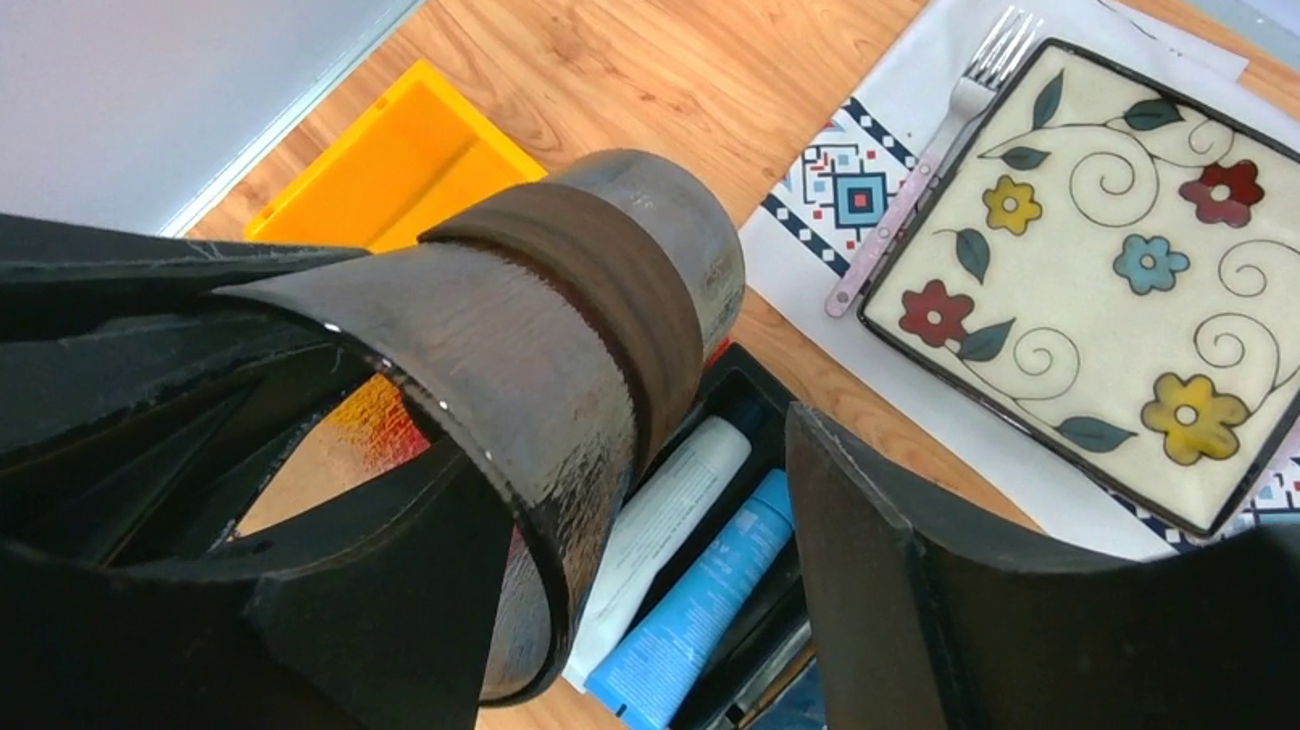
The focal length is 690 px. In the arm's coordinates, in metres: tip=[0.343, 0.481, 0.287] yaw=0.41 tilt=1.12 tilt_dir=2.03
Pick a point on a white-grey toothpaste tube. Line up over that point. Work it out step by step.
White-grey toothpaste tube: at (663, 513)
Going straight down, the gripper lands at: (626, 422)
Offset right in the picture ~ -0.015 m (measured parallel to the ground, though from here the point appears right of the landing spot)
Offset up in the picture ~ -0.020 m
Picture right, in the arm's axes = (cos(yaw), sin(yaw)) = (cos(0.41), sin(0.41)) = (0.917, 0.399)
Picture up, in the arm's axes = (-sin(yaw), cos(yaw)) = (-0.399, 0.917)
Move = offset right * picture right + offset up * picture up = -0.015 * (0.917, 0.399) + (-0.020) * (-0.399, 0.917) = (-0.006, -0.024) m
Goal = tip + move = (0.343, 0.481) + (-0.006, -0.024) = (0.337, 0.457) m
Length of the move = sqrt((-0.006)**2 + (-0.024)**2) = 0.025 m
Lined up before the move (within 0.02 m)? 0.025 >= 0.02, so no
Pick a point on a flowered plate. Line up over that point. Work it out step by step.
Flowered plate: at (1110, 286)
Going straight down, the gripper lands at: (626, 422)
Offset right in the picture ~ 0.234 m
Offset up in the picture ~ 0.102 m
Picture right, in the arm's axes = (cos(yaw), sin(yaw)) = (cos(0.41), sin(0.41)) = (0.917, 0.399)
Picture up, in the arm's axes = (-sin(yaw), cos(yaw)) = (-0.399, 0.917)
Move = offset right * picture right + offset up * picture up = 0.234 * (0.917, 0.399) + 0.102 * (-0.399, 0.917) = (0.174, 0.187) m
Goal = tip + move = (0.343, 0.481) + (0.174, 0.187) = (0.517, 0.668) m
Length of the move = sqrt(0.174**2 + 0.187**2) = 0.255 m
Lined up before the move (within 0.02 m)? 0.255 >= 0.02, so no
